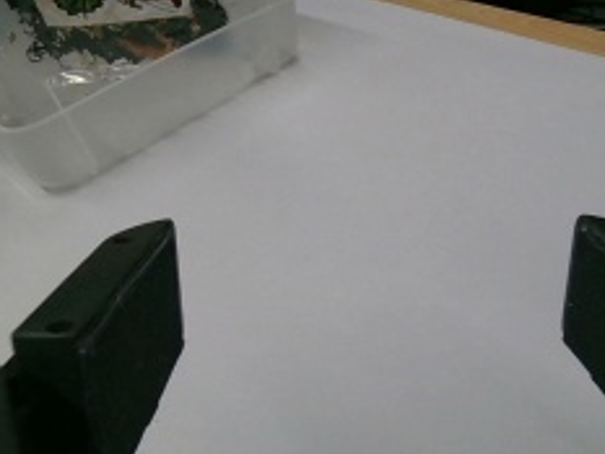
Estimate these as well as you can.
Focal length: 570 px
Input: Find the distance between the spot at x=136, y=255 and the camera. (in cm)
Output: 8.7 centimeters
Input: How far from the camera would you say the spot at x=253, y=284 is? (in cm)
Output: 26.7 centimeters
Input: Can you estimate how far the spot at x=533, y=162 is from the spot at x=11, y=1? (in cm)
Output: 34.2 centimeters
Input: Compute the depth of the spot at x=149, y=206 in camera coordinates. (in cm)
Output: 32.4 centimeters
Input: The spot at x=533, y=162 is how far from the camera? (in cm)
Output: 29.6 centimeters
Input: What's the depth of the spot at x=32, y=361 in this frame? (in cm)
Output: 6.7 centimeters
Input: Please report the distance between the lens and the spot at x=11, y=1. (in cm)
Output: 37.1 centimeters
